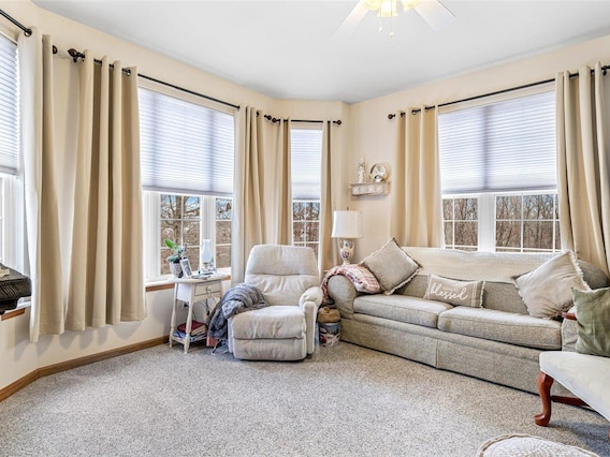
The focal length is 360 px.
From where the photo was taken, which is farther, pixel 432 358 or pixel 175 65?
pixel 175 65

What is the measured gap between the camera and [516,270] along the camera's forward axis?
3133 millimetres

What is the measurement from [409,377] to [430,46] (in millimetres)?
2832

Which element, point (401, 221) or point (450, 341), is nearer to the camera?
point (450, 341)

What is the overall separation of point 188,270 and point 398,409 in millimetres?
2199

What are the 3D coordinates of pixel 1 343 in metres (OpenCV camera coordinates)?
(-1.99, 0.76, 2.44)

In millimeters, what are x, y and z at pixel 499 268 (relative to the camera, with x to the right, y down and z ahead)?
(1755, 363, 3218)

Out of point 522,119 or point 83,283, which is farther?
point 522,119

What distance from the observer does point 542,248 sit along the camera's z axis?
343 cm

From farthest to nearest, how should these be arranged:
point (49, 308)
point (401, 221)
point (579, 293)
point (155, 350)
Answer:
point (401, 221) > point (155, 350) > point (49, 308) > point (579, 293)

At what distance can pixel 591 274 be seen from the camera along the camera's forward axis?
279 centimetres

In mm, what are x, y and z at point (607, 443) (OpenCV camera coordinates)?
(1623, 1156, 1902)

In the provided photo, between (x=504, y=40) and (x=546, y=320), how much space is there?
2.35 metres

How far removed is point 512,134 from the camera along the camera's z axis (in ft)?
11.5

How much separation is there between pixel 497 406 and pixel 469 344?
0.51 m

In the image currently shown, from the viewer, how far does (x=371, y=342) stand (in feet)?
11.0

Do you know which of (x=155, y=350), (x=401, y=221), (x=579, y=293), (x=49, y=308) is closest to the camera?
(x=579, y=293)

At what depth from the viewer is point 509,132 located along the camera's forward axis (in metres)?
3.52

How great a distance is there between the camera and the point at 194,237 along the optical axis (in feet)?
12.9

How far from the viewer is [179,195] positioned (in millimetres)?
3791

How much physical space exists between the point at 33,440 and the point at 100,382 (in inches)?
27.8

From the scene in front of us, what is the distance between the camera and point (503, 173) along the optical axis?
11.7 ft

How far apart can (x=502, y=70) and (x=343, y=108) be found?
6.08ft
